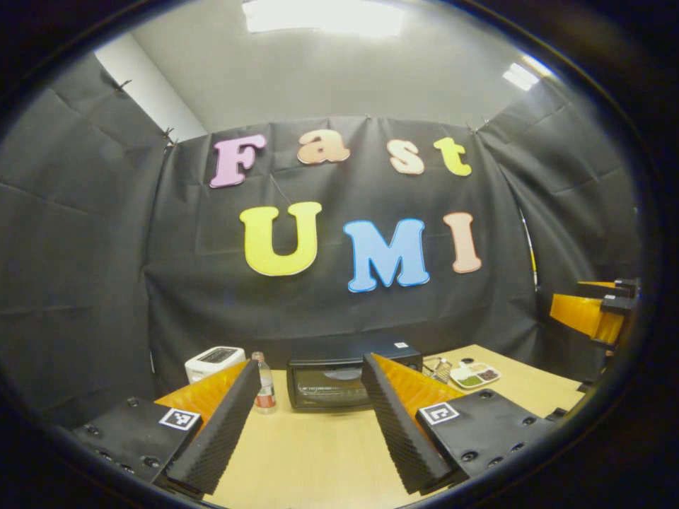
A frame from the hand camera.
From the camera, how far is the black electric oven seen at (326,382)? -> Depth: 49.2 centimetres.
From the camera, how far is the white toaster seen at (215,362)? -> Depth: 51.1 centimetres.
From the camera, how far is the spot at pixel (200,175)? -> Depth: 94.0 centimetres.
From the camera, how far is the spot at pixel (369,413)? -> Depth: 46.1 centimetres.
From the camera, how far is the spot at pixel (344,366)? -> Depth: 48.8 centimetres.
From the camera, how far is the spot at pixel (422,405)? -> Depth: 7.7 centimetres.
